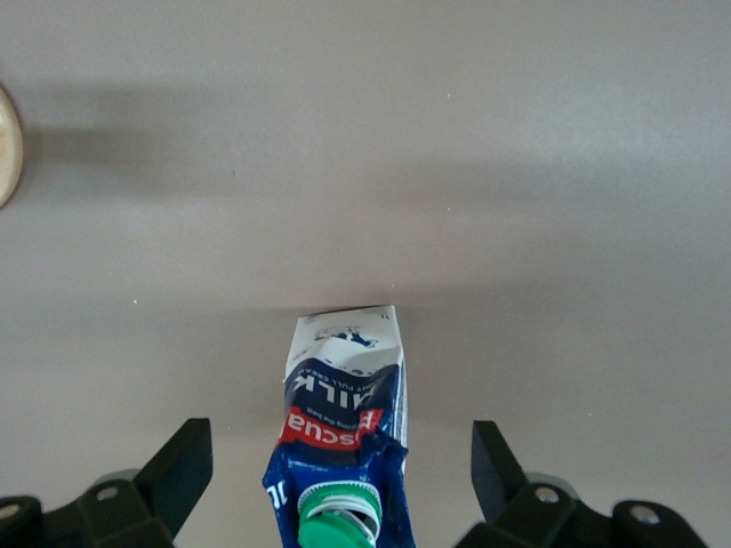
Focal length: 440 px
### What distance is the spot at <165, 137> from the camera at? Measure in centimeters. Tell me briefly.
The spot at <165, 137> sits 30.2 cm from the camera.

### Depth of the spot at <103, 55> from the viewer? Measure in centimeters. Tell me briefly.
The spot at <103, 55> has a depth from the camera of 28.7 cm.

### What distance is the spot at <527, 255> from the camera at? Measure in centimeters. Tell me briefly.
The distance from the camera to the spot at <527, 255> is 33.5 cm.

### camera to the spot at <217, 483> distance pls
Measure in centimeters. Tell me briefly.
Measured from the camera, the spot at <217, 483> is 37.5 cm away.

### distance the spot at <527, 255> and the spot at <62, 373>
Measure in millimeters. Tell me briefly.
The distance from the spot at <527, 255> to the spot at <62, 373> is 371 mm.

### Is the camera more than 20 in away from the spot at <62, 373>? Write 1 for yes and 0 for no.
0

